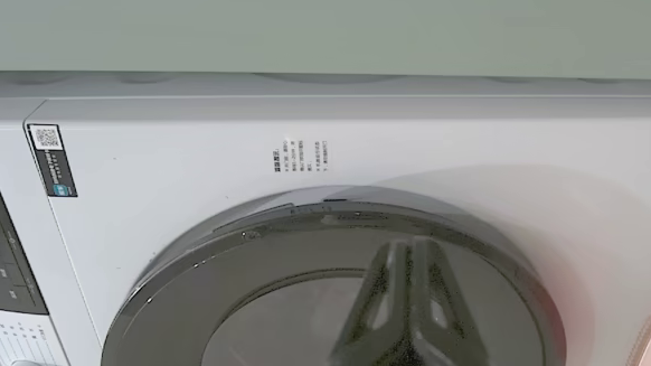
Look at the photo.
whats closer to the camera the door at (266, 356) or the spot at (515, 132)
The spot at (515, 132)
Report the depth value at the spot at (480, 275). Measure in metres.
0.510 metres
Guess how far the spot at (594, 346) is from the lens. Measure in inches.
24.1 inches
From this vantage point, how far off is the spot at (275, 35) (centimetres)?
45.9 centimetres
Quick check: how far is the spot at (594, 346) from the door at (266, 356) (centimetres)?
39.1 centimetres
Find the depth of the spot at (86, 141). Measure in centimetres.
49.3 centimetres
